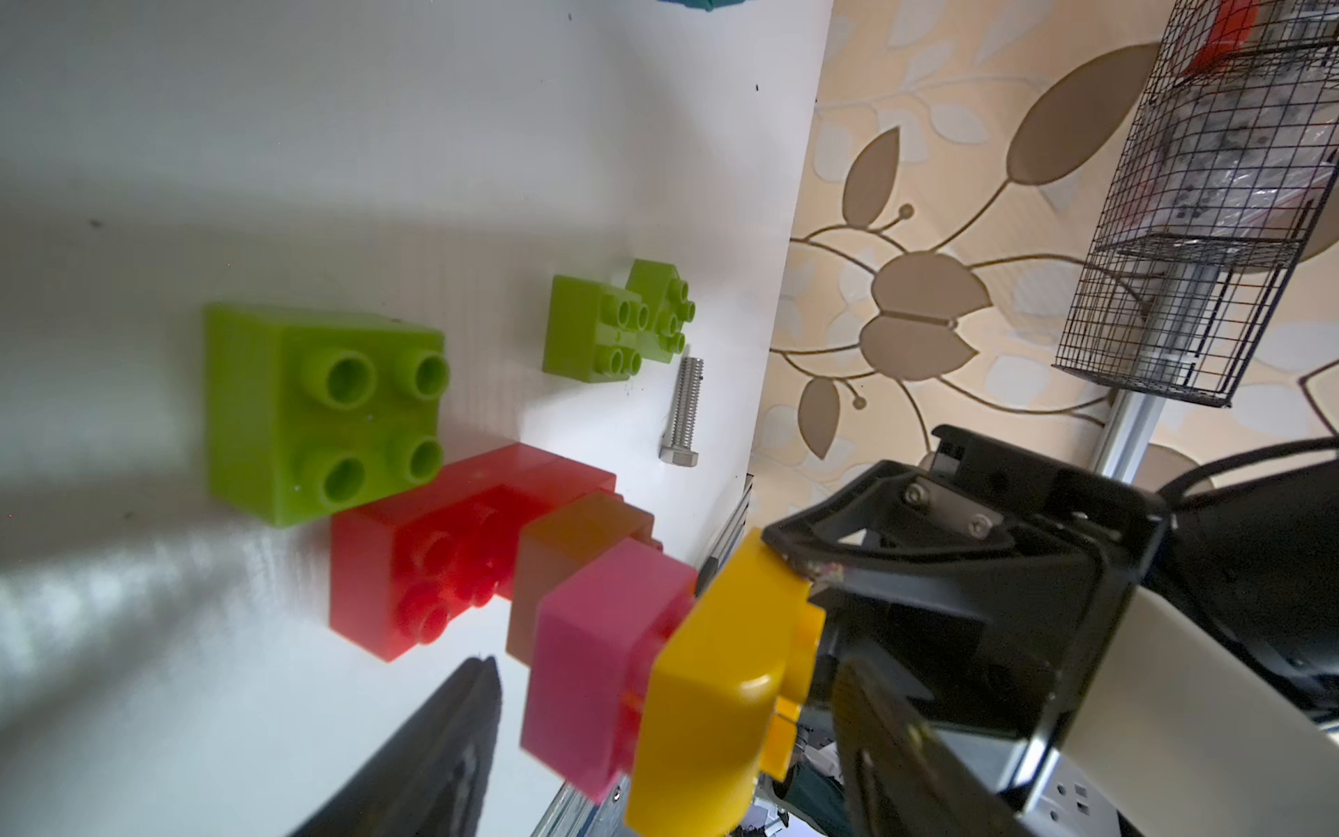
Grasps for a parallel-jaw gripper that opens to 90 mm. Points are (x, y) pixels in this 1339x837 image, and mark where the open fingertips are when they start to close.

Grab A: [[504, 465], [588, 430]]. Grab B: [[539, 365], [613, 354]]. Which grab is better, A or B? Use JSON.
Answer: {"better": "B", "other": "misses"}

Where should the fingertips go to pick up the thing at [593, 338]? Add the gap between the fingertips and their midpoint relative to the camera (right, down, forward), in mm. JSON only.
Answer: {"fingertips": [[573, 397], [582, 258]], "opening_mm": 46, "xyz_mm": [-32, -29, 165]}

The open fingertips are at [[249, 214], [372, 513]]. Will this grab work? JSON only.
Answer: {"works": false, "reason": "blocked"}

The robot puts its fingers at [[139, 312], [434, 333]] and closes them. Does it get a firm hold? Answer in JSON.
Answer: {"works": true}

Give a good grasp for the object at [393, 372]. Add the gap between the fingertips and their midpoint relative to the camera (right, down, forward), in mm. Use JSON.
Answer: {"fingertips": [[68, 418], [455, 365]], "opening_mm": 63, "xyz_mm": [-65, -6, 88]}

